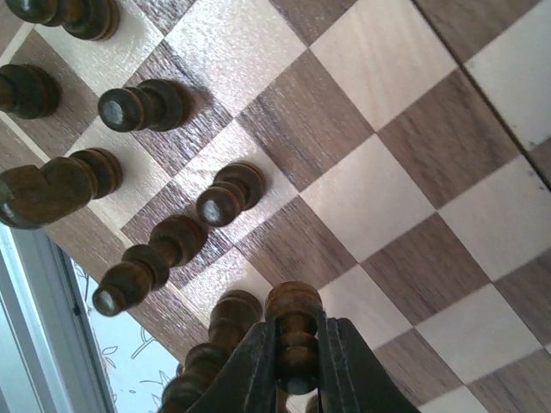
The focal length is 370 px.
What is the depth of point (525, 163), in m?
0.10
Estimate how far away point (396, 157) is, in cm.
10.9
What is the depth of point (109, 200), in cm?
13.0
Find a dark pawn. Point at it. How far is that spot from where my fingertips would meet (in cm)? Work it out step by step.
Where the fingertips would meet: at (303, 341), depth ≈ 9.5 cm
Dark pawn: at (234, 193), depth ≈ 10.0 cm
Ahead = object depth − fingertip depth = 10.0 − 9.5 = 0.5 cm
Right of the fingertips ≈ -1.8 cm
Down from the fingertips ≈ -3.8 cm
Distance = √(ahead² + right² + down²) = √(0.5² + (-1.8)² + (-3.8)²) = 4.2 cm
